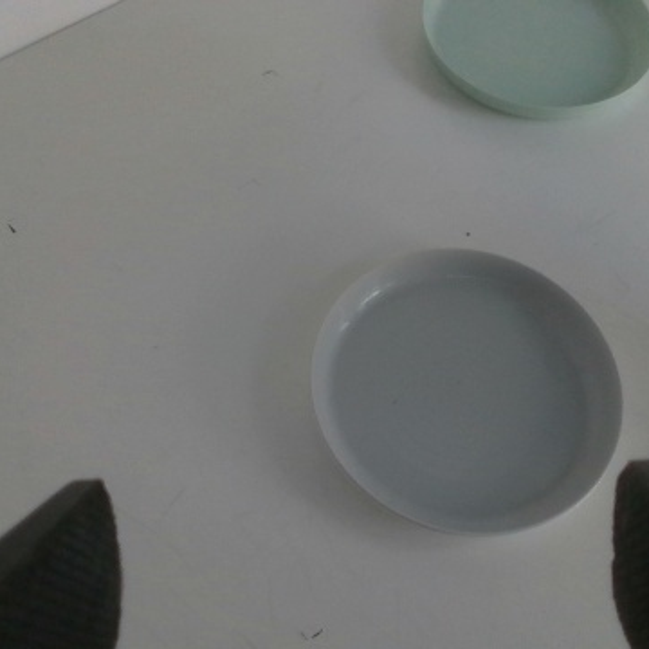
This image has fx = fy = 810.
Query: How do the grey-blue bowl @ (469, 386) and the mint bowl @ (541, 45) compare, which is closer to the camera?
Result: Closer: the grey-blue bowl
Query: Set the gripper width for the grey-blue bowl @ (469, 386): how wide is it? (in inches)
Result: Maybe 7.2 inches.
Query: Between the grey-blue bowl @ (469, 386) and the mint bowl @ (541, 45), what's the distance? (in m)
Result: Approximately 0.338 metres.
